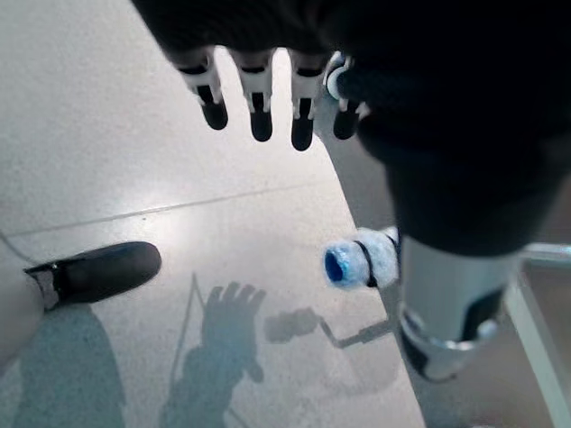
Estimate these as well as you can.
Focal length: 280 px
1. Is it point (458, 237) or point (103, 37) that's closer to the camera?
point (458, 237)
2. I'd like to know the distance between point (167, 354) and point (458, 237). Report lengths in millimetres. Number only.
472
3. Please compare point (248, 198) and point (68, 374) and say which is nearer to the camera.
point (68, 374)
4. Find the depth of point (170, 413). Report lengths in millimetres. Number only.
398
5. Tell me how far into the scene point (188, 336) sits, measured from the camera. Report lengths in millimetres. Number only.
447
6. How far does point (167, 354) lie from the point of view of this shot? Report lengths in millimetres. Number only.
430
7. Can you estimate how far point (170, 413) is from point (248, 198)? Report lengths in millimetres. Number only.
379
